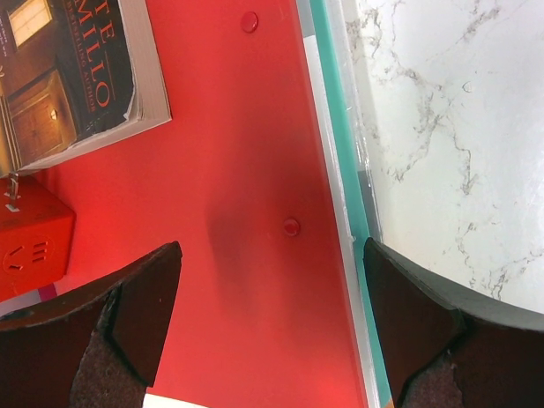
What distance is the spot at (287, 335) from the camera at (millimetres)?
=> ~166 mm
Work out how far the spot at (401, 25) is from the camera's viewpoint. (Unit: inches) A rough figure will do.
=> ~6 in
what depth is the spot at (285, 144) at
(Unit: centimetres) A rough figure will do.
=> ~15 cm
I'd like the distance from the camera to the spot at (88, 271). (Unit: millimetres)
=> ~248 mm
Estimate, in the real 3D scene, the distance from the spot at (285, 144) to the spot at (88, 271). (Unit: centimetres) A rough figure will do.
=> ~19 cm
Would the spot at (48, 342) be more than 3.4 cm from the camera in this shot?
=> yep
